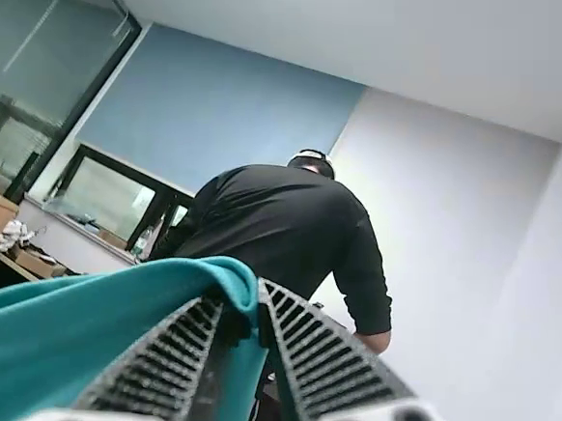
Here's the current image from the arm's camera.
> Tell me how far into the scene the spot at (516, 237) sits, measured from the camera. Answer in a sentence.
I'd estimate 2.02 metres.
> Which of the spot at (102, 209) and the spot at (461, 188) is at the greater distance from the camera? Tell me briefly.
the spot at (102, 209)
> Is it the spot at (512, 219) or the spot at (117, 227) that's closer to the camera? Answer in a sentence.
I'd say the spot at (512, 219).
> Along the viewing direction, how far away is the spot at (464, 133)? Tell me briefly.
Roughly 2.28 metres from the viewpoint.
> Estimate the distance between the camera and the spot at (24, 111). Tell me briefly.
2.60 metres, roughly.
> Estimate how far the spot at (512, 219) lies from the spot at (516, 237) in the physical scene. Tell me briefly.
Approximately 0.09 metres.
